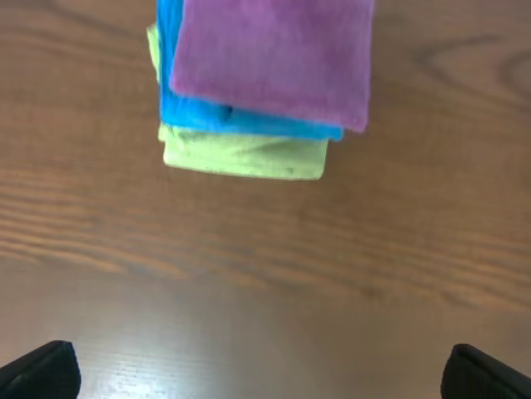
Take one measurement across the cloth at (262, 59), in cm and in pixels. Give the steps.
True span ≈ 14.6 cm
Opposite edges: (176, 55), (370, 65)
Span in pixels = √((370 − 176)² + (65 − 55)²) = 194 px
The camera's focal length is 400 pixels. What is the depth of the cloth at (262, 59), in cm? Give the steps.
Depth = focal length × true span ÷ span in pixels = 400 × 14.6 ÷ 194 = 30.1 cm
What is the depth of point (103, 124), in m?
0.374
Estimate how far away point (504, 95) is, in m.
0.414
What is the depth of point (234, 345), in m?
0.366
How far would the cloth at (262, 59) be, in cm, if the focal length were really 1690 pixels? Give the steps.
Depth = focal length × true span ÷ span in pixels = 1690 × 14.6 ÷ 194 = 127.2 cm
